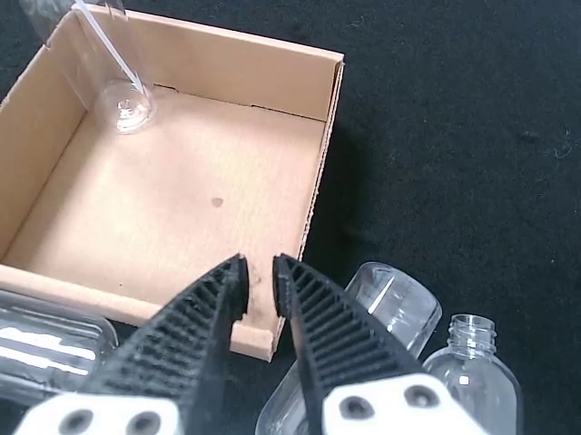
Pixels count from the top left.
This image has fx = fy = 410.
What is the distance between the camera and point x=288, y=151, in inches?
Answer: 9.6 inches
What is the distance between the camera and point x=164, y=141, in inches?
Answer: 9.7 inches
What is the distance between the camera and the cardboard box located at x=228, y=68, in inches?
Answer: 9.0 inches
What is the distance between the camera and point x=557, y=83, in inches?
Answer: 10.5 inches
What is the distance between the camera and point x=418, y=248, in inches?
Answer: 8.7 inches
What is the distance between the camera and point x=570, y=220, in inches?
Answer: 9.0 inches
